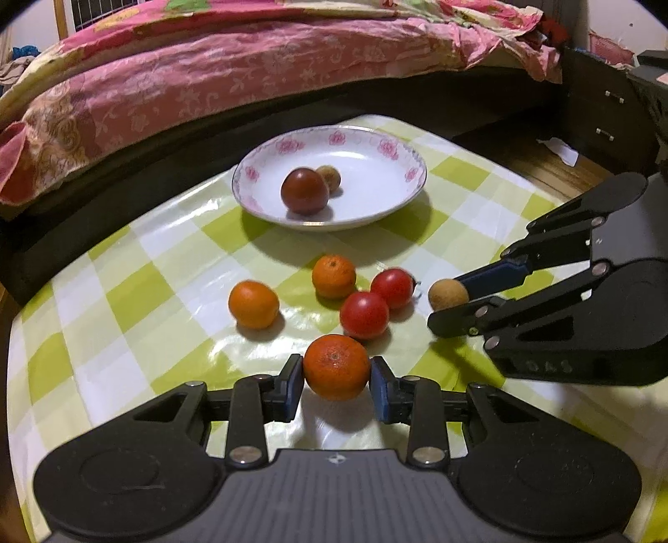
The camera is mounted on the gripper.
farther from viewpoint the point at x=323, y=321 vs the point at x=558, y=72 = point at x=558, y=72
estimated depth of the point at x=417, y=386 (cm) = 9.9
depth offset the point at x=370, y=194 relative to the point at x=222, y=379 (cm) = 10.6
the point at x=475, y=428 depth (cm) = 7.7
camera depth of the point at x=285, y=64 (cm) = 30.6
